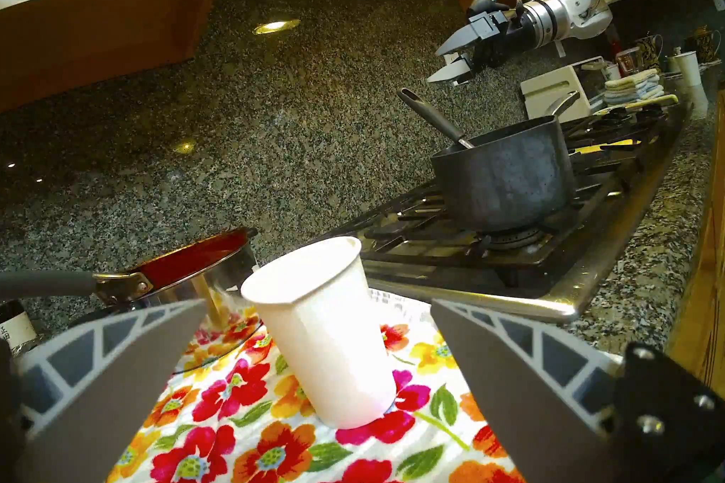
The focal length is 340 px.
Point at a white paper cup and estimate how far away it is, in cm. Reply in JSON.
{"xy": [322, 328], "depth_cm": 18.9}
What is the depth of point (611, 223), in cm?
32.2
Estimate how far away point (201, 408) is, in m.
0.291
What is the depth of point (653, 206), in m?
0.318
